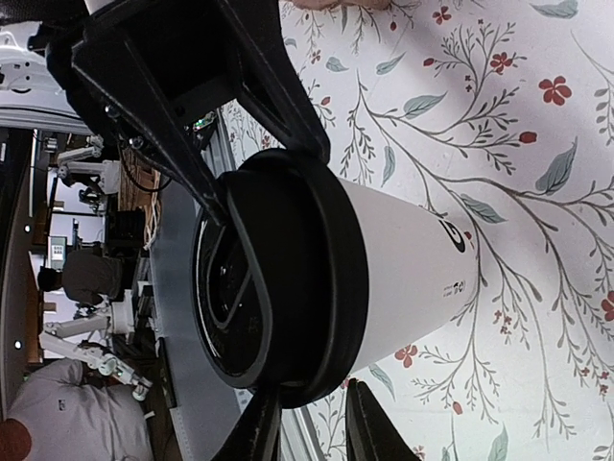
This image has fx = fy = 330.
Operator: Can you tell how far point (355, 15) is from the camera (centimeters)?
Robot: Looks like 23.4 cm.
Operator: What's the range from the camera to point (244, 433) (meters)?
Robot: Depth: 0.065 m.
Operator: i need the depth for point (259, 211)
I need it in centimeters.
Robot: I'd estimate 8.3 cm.
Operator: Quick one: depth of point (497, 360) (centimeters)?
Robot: It's about 13.8 cm away.
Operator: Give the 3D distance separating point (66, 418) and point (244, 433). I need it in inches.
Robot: Roughly 45.1 in.
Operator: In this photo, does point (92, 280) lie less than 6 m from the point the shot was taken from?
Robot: Yes
